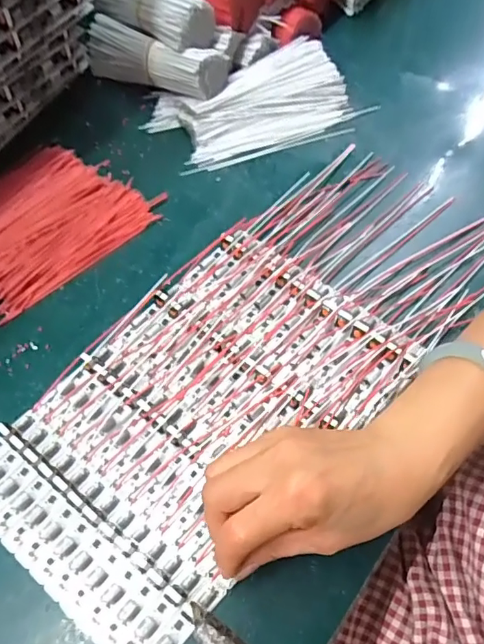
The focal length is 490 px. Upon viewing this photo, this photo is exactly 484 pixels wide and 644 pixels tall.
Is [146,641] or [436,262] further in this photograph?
[436,262]

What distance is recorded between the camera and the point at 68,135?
1.709ft

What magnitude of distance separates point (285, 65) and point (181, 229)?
0.200 meters

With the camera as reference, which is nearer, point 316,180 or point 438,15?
point 316,180

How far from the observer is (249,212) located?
46.7 cm

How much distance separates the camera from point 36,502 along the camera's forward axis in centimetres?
31.0

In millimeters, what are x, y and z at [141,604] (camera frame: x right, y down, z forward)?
(-62, 174, 270)

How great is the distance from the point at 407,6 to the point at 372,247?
12.93 inches

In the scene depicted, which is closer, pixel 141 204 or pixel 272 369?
pixel 272 369

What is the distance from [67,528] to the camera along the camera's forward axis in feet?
0.983

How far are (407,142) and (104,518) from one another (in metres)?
0.424

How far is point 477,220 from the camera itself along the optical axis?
442 millimetres

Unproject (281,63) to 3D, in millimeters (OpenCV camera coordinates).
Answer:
(39, -226, 539)

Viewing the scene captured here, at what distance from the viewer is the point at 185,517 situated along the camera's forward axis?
301 mm

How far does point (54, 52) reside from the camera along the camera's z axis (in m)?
0.527

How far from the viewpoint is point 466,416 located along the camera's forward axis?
10.61 inches

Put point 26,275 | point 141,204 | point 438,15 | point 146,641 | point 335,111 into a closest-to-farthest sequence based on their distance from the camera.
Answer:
point 146,641
point 26,275
point 141,204
point 335,111
point 438,15

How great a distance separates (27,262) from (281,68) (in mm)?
299

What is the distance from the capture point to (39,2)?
480mm

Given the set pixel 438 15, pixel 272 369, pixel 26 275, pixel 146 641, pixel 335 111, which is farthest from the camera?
pixel 438 15

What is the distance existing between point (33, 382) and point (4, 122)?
264 mm

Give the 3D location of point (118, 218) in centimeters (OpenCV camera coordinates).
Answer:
(-10.3, -7.6, 45.3)

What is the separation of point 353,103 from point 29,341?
0.371 meters
